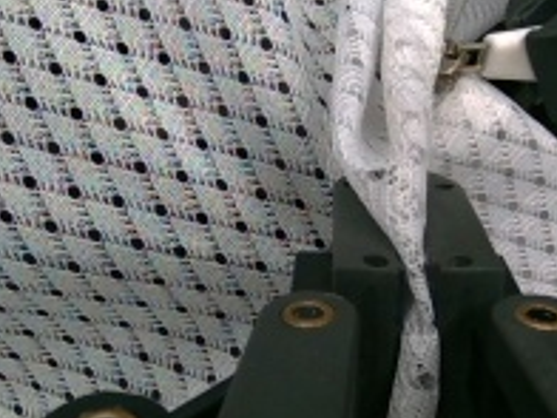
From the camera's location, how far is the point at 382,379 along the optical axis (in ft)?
0.269

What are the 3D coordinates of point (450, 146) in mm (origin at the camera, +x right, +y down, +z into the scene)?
(36, -13, 124)

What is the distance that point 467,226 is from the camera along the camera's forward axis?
0.090m

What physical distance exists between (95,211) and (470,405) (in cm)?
9.9

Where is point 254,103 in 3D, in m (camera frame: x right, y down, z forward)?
(-0.005, -0.024, 0.140)

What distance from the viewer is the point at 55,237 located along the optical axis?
0.475 ft

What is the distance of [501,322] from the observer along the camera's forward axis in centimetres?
6.8

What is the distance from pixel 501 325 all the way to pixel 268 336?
0.086 feet

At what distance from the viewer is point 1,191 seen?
0.481 feet

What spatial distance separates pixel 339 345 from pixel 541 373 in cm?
2.1

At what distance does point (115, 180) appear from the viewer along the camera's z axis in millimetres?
148

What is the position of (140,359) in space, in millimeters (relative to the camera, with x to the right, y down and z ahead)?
(-33, 37, 153)

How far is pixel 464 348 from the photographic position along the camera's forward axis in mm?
79

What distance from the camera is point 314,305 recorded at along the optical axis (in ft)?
0.235

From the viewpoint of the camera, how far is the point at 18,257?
14.4 centimetres
